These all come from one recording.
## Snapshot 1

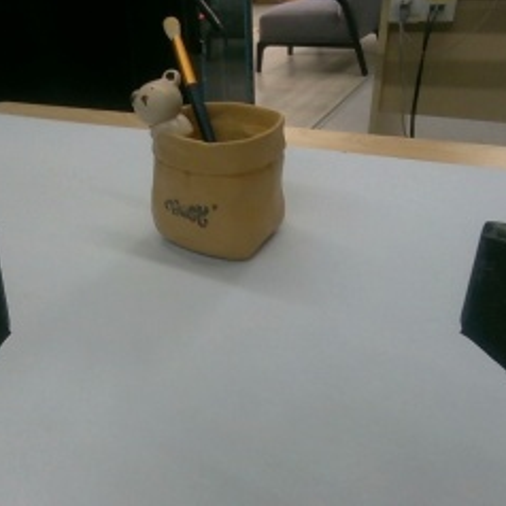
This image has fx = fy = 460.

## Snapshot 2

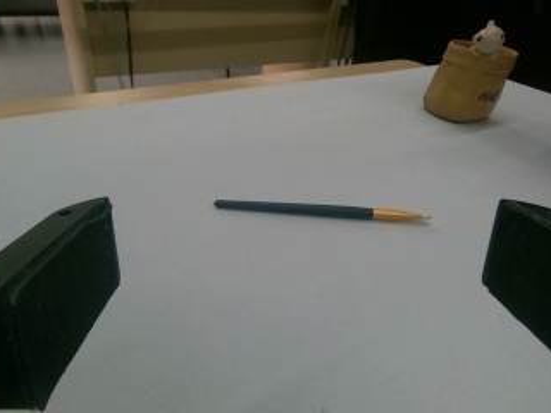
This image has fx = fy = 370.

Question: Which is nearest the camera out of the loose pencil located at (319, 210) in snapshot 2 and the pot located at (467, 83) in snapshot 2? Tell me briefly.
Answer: The loose pencil is nearer the lens.

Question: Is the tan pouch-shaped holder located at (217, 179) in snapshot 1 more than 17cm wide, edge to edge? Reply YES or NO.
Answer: NO

